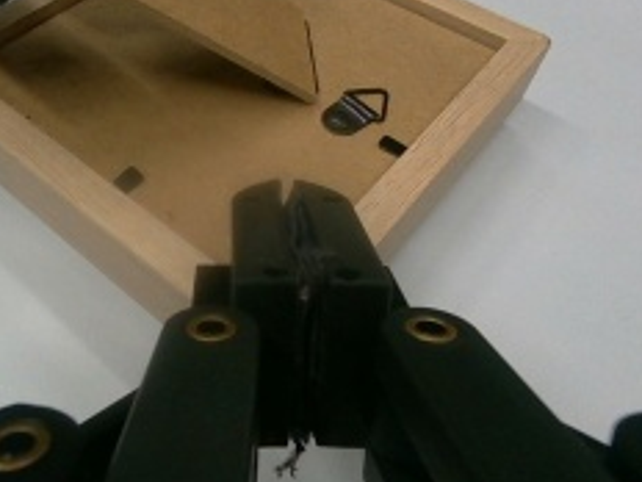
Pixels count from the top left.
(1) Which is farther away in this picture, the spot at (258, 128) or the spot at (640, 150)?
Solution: spot at (640, 150)
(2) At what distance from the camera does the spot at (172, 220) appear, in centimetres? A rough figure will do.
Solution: 12
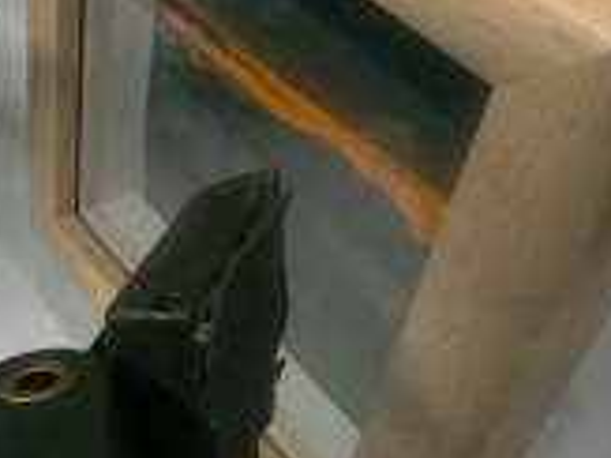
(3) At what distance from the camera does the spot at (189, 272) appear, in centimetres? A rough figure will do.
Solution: 8
